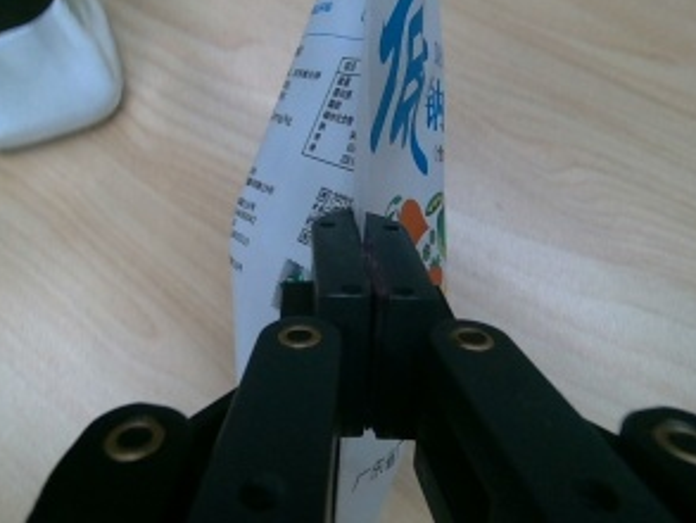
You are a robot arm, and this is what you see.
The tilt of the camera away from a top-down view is 14°.
